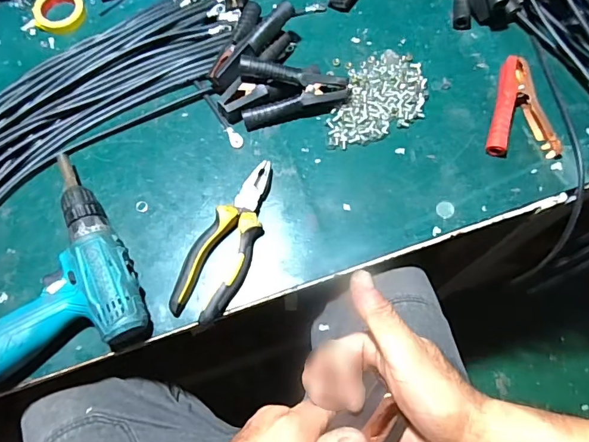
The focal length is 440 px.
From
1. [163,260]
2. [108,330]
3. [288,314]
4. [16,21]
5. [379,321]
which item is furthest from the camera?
[288,314]

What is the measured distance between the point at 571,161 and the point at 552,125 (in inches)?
2.12

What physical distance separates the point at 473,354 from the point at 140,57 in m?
1.044

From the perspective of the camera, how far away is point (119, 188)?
55.1 centimetres

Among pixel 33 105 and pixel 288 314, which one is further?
pixel 288 314

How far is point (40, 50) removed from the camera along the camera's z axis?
627 millimetres

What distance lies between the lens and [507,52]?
614 mm

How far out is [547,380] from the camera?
1.174 metres

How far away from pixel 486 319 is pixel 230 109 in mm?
931

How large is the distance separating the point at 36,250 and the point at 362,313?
0.420 metres

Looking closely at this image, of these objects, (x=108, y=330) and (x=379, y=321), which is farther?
(x=108, y=330)

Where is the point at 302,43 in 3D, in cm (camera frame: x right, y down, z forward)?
(1.1, -25.0, 62.2)

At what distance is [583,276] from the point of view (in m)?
1.197

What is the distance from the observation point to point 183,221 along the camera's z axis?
537 mm

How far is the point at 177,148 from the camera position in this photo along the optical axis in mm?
569

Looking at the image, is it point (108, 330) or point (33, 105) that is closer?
point (108, 330)

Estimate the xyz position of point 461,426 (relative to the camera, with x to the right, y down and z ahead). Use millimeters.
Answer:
(103, 127, 279)

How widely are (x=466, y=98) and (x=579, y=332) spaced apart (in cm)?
92.4

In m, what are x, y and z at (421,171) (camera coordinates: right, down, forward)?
(0.155, -0.061, 0.551)

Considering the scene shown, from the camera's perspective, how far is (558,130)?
562mm

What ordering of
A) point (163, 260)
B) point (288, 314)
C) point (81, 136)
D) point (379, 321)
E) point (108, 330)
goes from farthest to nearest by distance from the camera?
point (288, 314)
point (81, 136)
point (163, 260)
point (108, 330)
point (379, 321)

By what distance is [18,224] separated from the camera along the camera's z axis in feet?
1.760

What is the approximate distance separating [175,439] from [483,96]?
0.562 meters
